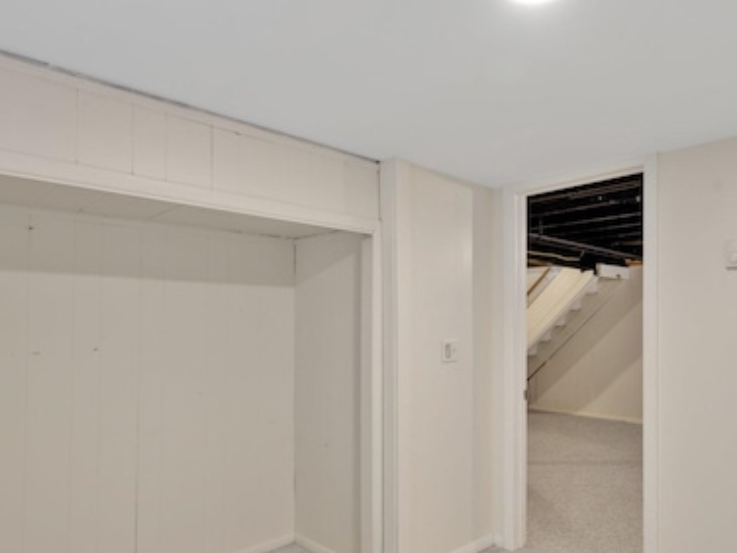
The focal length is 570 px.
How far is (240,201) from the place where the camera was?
2.16 m

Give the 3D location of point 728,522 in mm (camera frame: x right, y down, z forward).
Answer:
(1445, 991, 2181)

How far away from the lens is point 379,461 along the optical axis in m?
2.51

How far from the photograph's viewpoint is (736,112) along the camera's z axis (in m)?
2.04

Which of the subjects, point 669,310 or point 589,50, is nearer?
point 589,50

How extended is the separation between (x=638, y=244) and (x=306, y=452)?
4.24m

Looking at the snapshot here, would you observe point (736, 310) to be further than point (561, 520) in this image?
No

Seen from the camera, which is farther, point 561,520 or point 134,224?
point 561,520

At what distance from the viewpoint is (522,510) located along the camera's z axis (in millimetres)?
2958

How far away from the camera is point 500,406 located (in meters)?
3.03

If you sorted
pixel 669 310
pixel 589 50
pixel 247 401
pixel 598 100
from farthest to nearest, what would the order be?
pixel 247 401 → pixel 669 310 → pixel 598 100 → pixel 589 50

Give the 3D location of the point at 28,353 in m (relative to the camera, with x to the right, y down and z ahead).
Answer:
(-1.31, 0.30, 2.17)

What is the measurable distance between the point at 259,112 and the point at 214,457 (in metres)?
1.62

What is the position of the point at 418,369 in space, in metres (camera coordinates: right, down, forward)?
(0.23, 0.44, 2.62)

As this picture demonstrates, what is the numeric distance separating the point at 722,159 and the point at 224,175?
196 cm

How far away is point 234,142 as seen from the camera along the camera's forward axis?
7.11ft

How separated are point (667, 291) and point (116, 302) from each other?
2354mm

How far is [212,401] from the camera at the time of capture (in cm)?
270

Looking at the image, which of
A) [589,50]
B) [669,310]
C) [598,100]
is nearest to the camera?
[589,50]

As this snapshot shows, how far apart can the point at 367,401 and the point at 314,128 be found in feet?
3.93

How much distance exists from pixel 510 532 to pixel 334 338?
55.8 inches

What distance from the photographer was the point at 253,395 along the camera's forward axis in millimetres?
2863

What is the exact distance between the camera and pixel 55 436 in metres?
2.21
